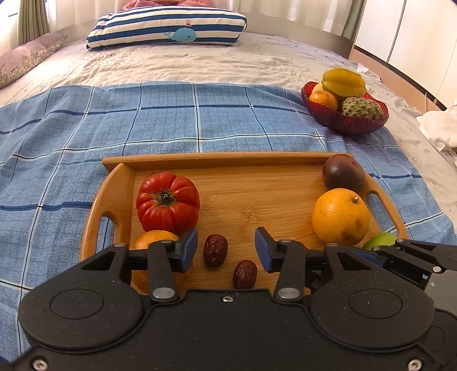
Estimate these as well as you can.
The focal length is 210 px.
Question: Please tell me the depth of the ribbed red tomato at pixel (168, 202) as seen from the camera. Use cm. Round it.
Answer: Maybe 18cm.

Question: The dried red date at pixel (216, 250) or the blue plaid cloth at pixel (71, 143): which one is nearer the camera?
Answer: Pretty sure it's the dried red date.

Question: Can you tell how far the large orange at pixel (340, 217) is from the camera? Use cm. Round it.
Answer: About 18cm.

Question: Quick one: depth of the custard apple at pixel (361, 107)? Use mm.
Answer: Depth: 353mm.

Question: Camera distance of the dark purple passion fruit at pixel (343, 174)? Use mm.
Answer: About 246mm from the camera.

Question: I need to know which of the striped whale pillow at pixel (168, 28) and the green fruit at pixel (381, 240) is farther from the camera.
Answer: That would be the striped whale pillow.

